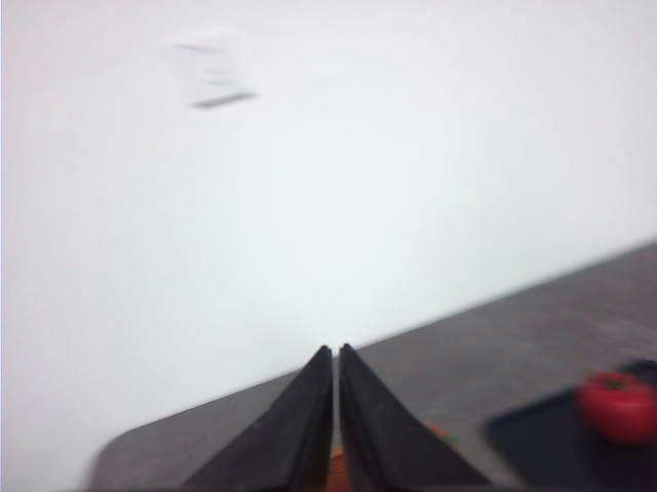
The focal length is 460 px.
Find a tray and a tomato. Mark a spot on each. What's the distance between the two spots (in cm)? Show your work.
Tray: at (544, 451), depth ≈ 54.7 cm
Tomato: at (616, 407), depth ≈ 51.4 cm
Gap across the image ≈ 9.0 cm
Depth gap = 54.7 - 51.4 = 3.3 cm
Straight-line distance = √(gap across the image² + depth gap²) = √(9.0² + 3.3²) = 9.6 cm
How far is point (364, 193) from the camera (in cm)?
78.6
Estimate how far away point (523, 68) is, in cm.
82.0
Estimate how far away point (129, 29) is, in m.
0.65
